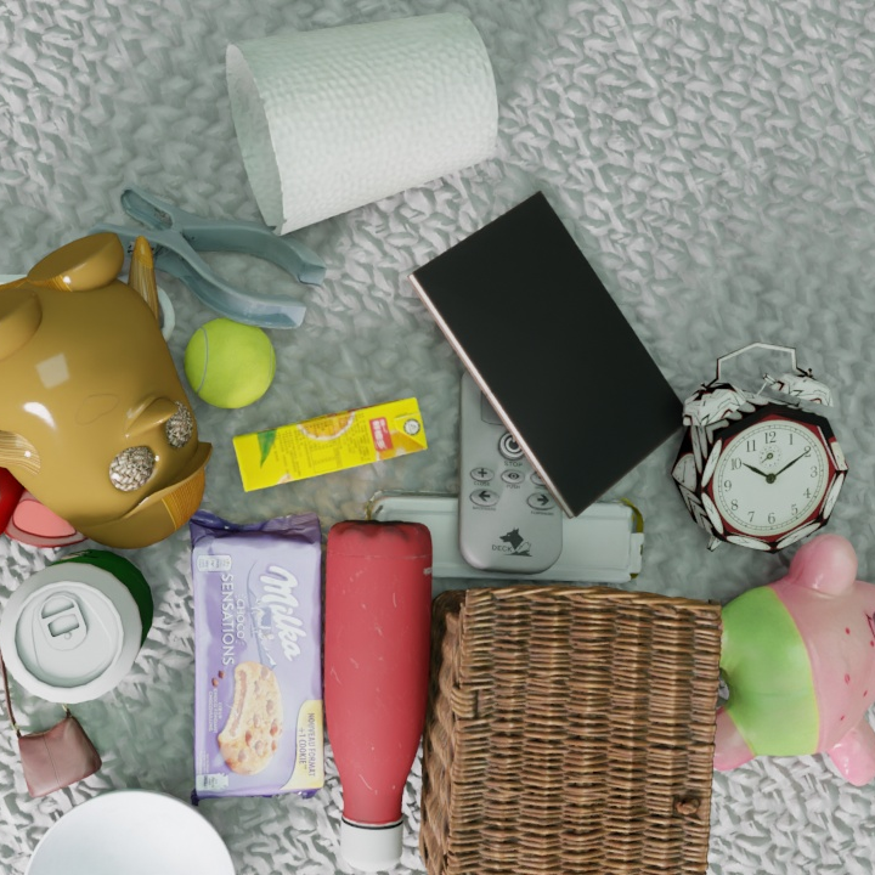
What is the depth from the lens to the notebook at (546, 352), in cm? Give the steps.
Opposite edges: (469, 234), (627, 475)
Real size across the view ≈ 21.2 cm
Apparent size = √((627 − 469)² + (475 − 234)²) = 288 px
Focal length ≈ 1120 px
Depth = focal length × real size / apparent size = 1120 × 21.2 / 288 = 82.4 cm
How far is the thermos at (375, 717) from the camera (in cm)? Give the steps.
Opposite edges: (380, 522), (371, 873)
Real size across the view ≈ 24.3 cm
Apparent size = √((380 − 371)² + (873 − 522)²) = 351 px
Depth = focal length × real size / apparent size = 1120 × 24.3 / 351 = 77.5 cm
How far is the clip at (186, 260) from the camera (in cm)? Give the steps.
Opposite edges: (96, 226), (302, 324)
Real size across the view ≈ 16.0 cm
Apparent size = √((302 − 96)² + (324 − 226)²) = 228 px
Depth = focal length × real size / apparent size = 1120 × 16.0 / 228 = 78.6 cm
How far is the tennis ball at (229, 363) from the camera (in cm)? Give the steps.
Opposite edges: (183, 363), (276, 363)
Real size across the view ≈ 6.6 cm
Apparent size = 276 − 183 = 93 px
Depth = focal length × real size / apparent size = 1120 × 6.6 / 93 = 79.5 cm
